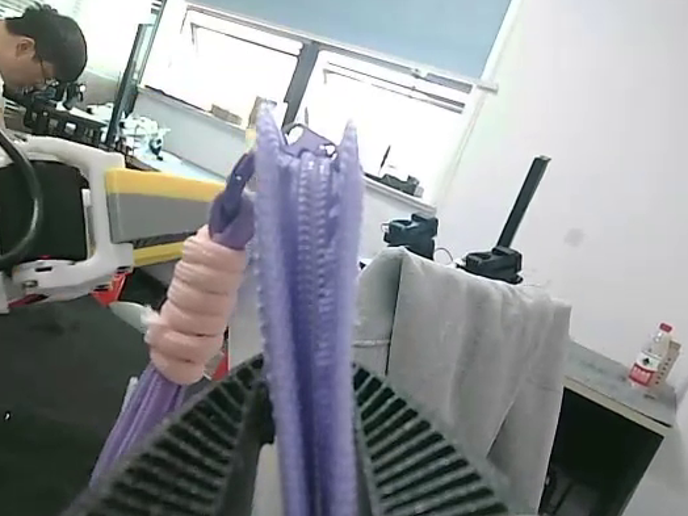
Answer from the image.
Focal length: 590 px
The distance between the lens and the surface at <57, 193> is 0.199 metres.
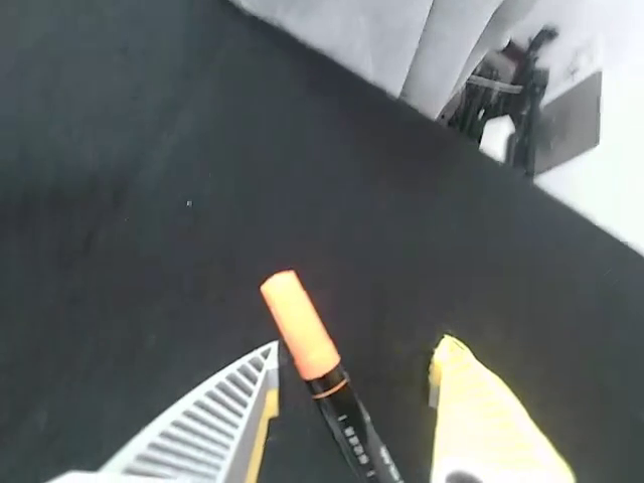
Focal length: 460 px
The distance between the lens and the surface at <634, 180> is 0.873 metres.
